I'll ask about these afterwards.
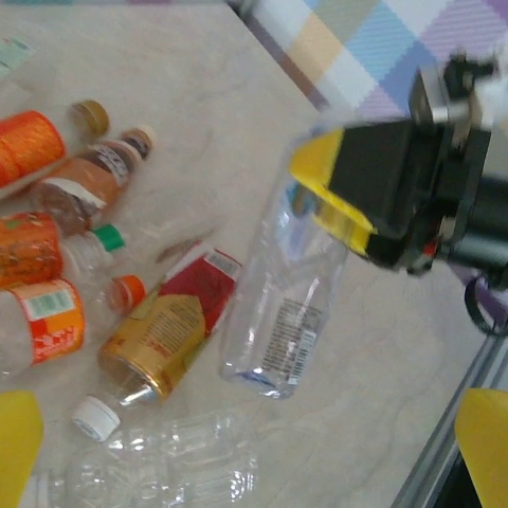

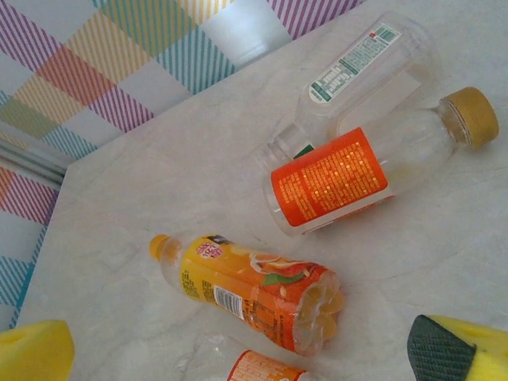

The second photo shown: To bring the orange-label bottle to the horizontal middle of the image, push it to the left.
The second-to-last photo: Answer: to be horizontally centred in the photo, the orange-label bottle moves right.
